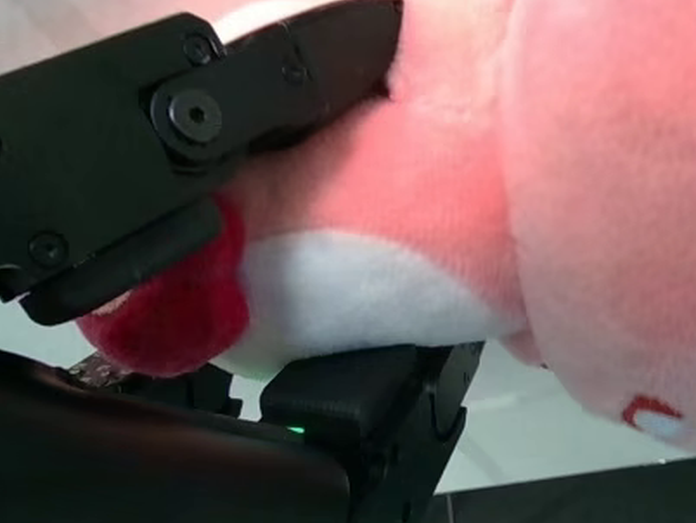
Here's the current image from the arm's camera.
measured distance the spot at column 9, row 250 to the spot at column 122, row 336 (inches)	1.0
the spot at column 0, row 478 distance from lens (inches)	2.2
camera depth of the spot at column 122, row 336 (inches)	3.6
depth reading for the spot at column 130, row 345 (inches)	3.6
